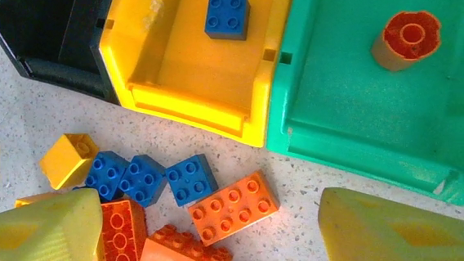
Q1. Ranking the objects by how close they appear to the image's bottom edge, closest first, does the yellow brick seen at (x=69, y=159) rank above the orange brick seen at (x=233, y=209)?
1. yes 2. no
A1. 2

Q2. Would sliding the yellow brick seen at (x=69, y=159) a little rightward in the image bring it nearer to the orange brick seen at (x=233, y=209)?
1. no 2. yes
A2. 2

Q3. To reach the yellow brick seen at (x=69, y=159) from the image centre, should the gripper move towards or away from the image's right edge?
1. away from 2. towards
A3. 1

